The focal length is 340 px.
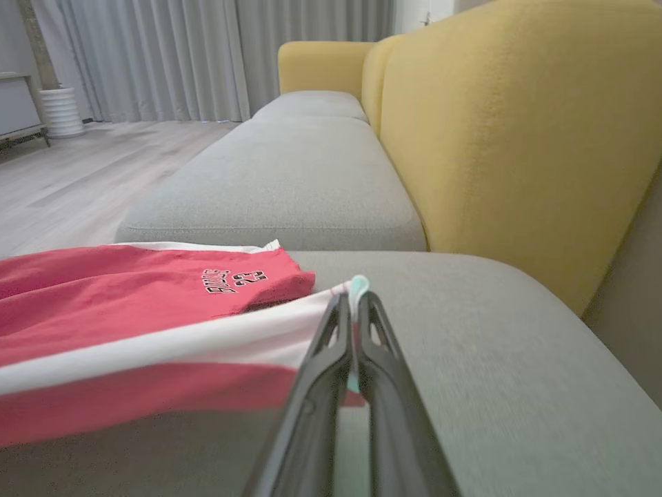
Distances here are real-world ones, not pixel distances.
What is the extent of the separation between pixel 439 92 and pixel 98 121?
12.943 feet

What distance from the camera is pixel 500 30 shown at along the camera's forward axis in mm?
453

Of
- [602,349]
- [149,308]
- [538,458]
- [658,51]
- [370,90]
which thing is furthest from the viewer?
[370,90]

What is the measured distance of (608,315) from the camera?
57.1 centimetres

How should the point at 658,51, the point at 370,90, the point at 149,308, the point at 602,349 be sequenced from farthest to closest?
the point at 370,90, the point at 658,51, the point at 602,349, the point at 149,308

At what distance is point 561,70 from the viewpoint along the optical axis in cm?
42.3

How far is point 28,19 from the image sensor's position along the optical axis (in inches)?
101.72

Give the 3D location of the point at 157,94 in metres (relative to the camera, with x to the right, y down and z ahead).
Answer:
(-1.649, -1.463, 3.424)

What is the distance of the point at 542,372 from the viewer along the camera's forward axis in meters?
0.25

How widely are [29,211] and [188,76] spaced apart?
230.9 cm

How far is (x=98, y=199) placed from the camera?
5.408 ft

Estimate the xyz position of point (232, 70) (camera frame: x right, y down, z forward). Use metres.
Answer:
(-0.899, -1.632, 3.295)

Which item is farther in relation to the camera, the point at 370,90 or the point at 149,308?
the point at 370,90

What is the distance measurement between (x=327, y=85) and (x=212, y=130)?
1145 mm

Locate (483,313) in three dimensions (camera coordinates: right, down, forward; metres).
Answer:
(0.148, 0.063, 0.320)

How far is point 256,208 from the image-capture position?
2.010 feet

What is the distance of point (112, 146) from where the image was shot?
2577 millimetres

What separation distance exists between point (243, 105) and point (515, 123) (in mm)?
3341

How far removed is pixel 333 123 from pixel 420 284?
1.07 m

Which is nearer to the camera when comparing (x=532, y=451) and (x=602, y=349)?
(x=532, y=451)

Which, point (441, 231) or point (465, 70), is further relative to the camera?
point (441, 231)

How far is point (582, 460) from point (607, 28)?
493 millimetres

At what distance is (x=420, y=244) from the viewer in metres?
0.61
